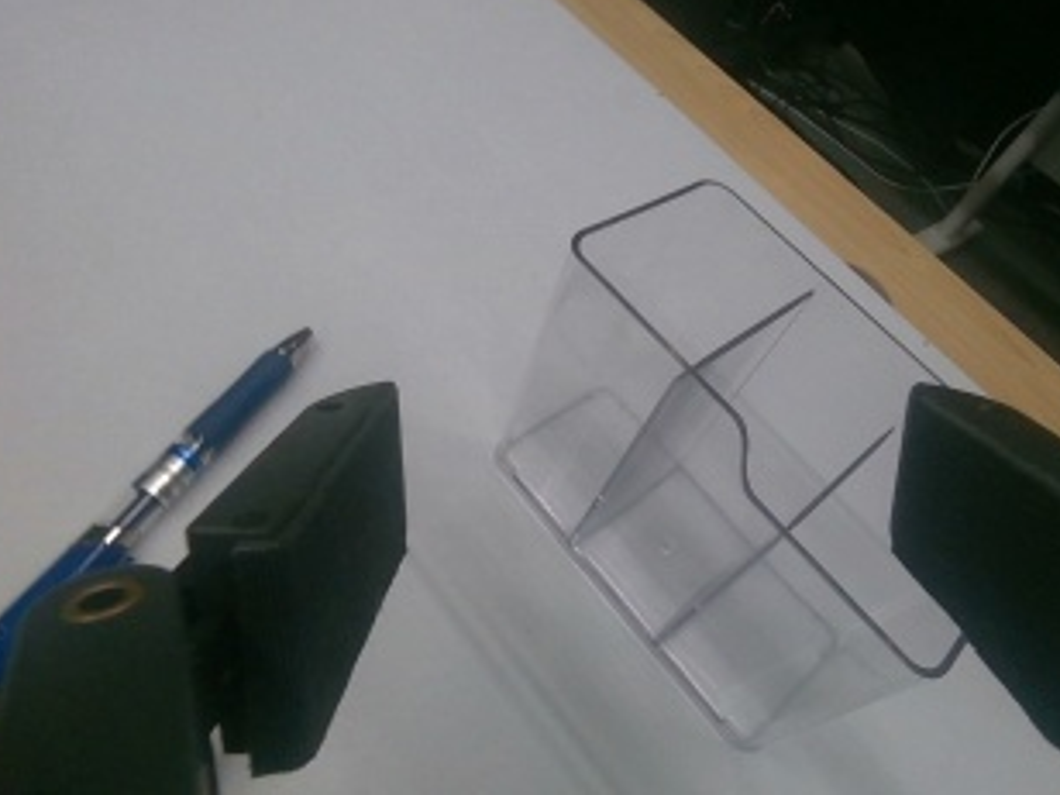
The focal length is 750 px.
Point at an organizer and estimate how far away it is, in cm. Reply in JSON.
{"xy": [696, 452], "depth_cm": 17.8}
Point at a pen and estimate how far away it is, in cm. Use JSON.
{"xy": [98, 552], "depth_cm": 19.7}
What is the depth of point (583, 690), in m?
0.222
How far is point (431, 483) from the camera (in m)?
0.247
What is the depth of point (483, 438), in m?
0.262
